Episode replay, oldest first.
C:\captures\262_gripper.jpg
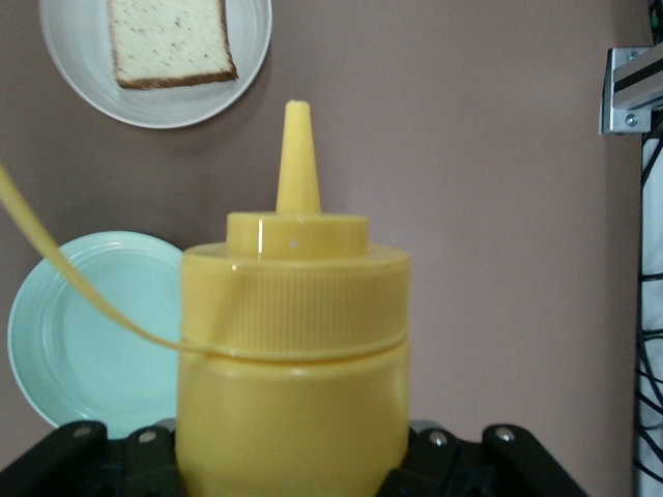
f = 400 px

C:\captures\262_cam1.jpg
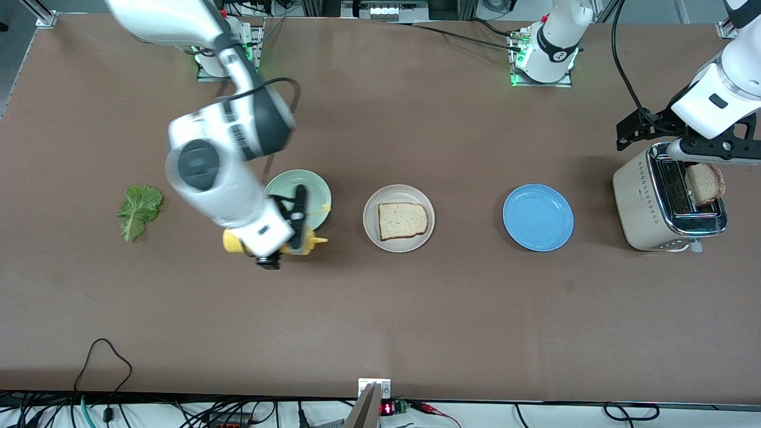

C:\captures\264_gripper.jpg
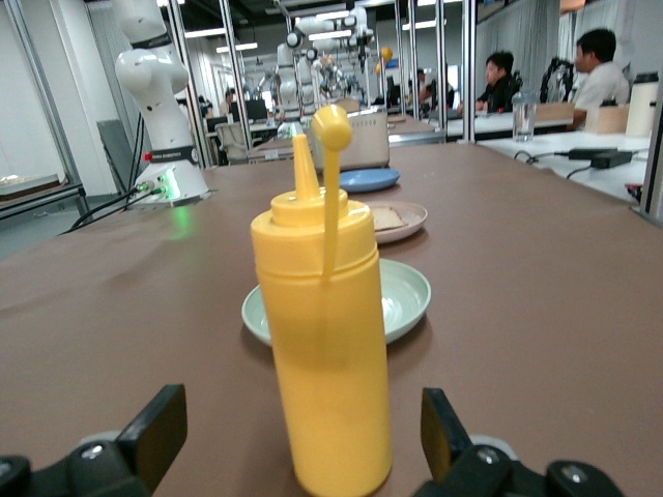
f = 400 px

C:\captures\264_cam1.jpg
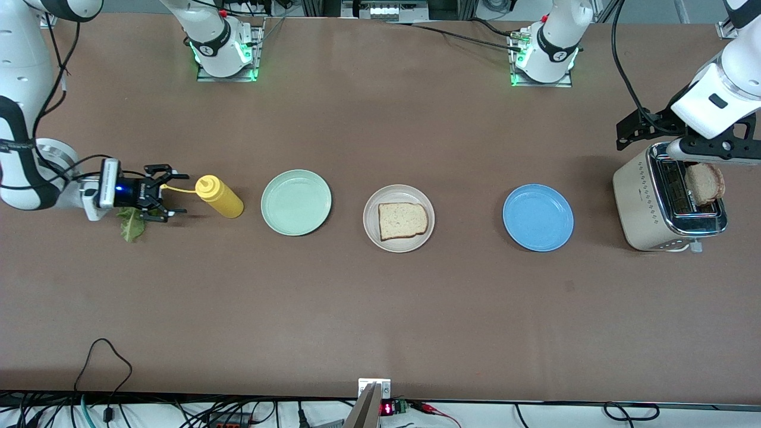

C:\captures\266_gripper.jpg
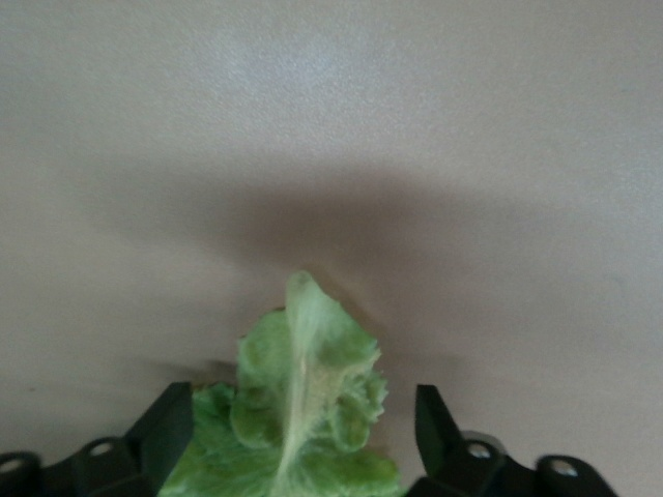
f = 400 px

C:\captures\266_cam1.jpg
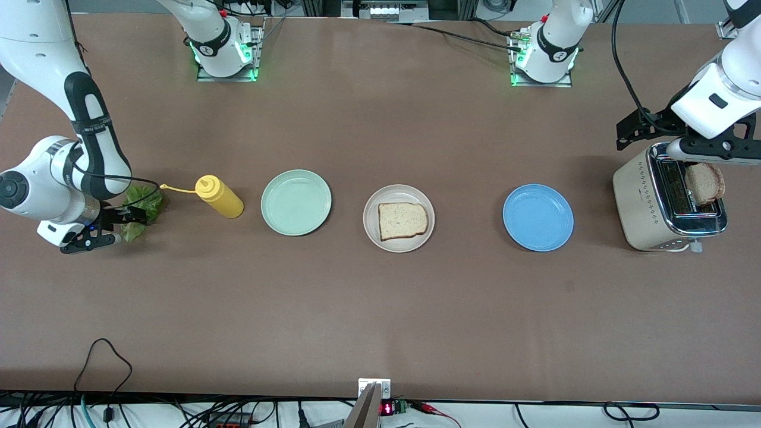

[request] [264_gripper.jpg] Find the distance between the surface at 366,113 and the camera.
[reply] Approximately 120.7 cm
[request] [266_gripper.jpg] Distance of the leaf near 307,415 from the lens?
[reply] Approximately 15.0 cm
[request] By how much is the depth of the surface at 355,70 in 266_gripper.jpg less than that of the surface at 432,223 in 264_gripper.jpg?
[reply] 55.8 cm
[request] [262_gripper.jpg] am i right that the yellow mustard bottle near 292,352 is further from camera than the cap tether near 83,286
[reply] No
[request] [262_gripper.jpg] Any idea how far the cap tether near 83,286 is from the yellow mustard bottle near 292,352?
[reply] Approximately 36.9 cm
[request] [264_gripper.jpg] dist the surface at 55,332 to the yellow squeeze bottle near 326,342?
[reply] Approximately 42.7 cm
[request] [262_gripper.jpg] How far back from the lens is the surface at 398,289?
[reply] Approximately 40.0 cm
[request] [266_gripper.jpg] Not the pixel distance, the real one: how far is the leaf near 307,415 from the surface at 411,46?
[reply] Approximately 13.9 cm
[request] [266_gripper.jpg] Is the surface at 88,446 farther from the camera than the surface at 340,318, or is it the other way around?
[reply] The surface at 340,318
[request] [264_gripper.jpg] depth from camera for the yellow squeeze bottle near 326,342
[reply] Approximately 18.8 cm
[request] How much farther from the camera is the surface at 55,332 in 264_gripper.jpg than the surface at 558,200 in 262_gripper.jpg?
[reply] 6.6 cm
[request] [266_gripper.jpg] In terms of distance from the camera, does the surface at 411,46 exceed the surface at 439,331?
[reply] No
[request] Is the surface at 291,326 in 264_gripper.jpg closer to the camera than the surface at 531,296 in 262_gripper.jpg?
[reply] Yes
